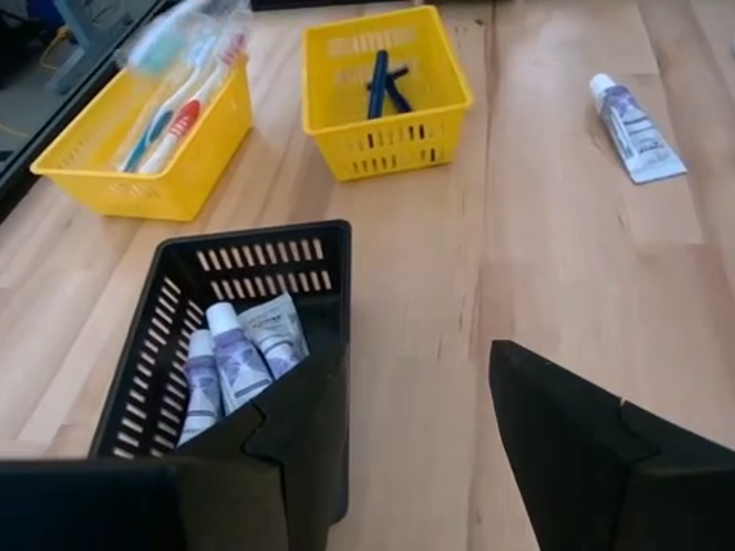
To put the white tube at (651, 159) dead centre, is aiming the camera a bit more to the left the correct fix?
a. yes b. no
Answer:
b
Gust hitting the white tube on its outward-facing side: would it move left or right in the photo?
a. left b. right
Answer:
a
